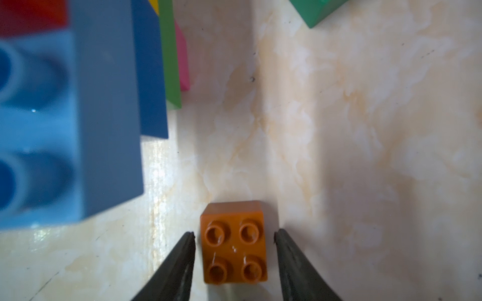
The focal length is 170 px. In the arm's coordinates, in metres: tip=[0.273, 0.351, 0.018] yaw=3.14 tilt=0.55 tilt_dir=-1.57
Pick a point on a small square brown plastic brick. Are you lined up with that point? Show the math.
Small square brown plastic brick: at (233, 238)
Going straight down, the gripper lands at: (236, 242)
Error right in the picture ~ -0.002 m
Error up in the picture ~ 0.005 m
Picture right, in the arm's axes = (cos(yaw), sin(yaw)) = (cos(3.14), sin(3.14)) = (-1.000, 0.002)
Picture up, in the arm's axes = (-sin(yaw), cos(yaw)) = (-0.002, -1.000)
Move = error right * picture right + error up * picture up = -0.002 * (-1.000, 0.002) + 0.005 * (-0.002, -1.000) = (0.002, -0.005) m
Target = tip + move = (0.273, 0.351) + (0.002, -0.005) = (0.275, 0.346) m
Length of the move = sqrt(0.002**2 + (-0.005)**2) = 0.005 m
Lined up (within 0.02 m)? 0.005 < 0.02, so yes
